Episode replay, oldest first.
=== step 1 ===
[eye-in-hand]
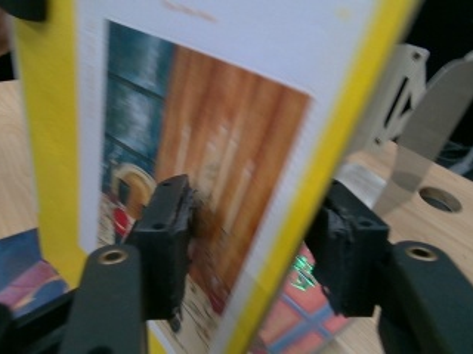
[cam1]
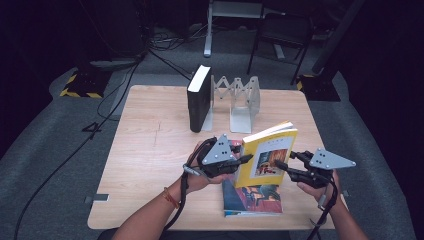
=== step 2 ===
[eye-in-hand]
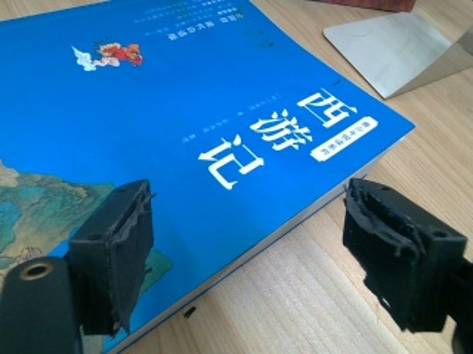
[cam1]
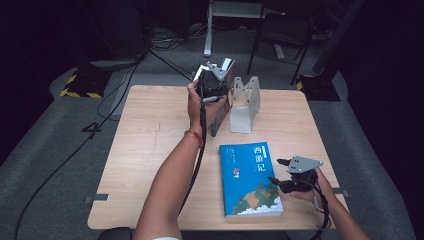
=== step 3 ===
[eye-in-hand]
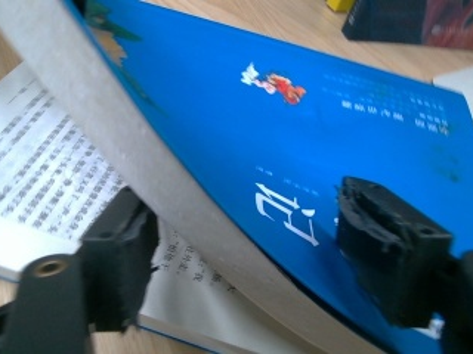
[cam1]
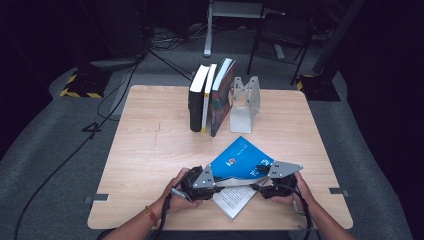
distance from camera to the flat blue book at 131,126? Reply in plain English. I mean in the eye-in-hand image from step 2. Estimated at 5.7 inches.
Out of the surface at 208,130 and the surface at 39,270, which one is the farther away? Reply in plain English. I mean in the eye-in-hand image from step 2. Looks like the surface at 208,130.
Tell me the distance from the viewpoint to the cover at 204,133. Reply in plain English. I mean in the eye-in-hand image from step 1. 4.0 inches or so.
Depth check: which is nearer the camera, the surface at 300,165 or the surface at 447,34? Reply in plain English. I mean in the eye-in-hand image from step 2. The surface at 300,165 is in front.
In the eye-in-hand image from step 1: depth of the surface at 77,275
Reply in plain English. Roughly 7.1 inches from the viewpoint.
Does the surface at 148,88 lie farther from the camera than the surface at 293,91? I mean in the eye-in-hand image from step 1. yes
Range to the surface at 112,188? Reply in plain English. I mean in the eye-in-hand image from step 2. Its depth is about 4.6 inches.
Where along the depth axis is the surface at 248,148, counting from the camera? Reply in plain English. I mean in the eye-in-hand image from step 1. 3.6 inches or so.
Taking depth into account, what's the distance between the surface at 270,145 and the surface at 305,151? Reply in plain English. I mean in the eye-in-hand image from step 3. Roughly 0.7 inches in a straight line.
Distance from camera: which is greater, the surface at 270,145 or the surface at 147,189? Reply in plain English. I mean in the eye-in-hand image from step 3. That's the surface at 270,145.
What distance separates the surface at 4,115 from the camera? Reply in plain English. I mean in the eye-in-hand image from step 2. Around 5.2 inches.
